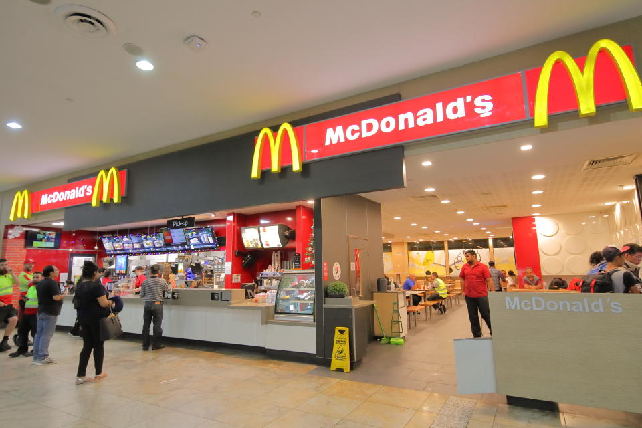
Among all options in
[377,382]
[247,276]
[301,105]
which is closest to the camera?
[377,382]

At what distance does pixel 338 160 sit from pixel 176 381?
3.76m

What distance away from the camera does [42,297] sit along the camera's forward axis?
17.8 ft

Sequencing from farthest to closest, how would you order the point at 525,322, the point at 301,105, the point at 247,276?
the point at 247,276
the point at 301,105
the point at 525,322

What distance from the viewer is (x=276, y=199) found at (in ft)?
17.6

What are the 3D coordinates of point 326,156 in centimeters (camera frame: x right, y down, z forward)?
(7, -83, 494)

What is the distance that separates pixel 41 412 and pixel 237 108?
4462mm

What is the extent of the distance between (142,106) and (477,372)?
5.70 metres

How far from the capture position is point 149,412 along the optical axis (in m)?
3.65

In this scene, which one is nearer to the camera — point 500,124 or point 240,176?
point 500,124

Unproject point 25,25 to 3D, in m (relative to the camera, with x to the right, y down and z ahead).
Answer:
(-2.96, -1.88, 3.44)

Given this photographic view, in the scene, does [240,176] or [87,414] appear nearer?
[87,414]

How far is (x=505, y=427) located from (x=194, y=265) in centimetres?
903

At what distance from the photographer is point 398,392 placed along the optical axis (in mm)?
4125

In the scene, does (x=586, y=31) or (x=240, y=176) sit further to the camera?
(x=240, y=176)

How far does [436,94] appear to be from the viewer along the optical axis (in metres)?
4.22

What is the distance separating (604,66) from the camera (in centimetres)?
341

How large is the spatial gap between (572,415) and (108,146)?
26.7 feet

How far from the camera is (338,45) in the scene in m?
3.88

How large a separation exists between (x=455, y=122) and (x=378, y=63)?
3.90 ft

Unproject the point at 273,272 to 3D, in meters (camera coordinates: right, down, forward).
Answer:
(-1.18, 1.46, 8.58)

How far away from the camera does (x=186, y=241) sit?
10211 millimetres

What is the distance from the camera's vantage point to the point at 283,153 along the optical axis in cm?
531
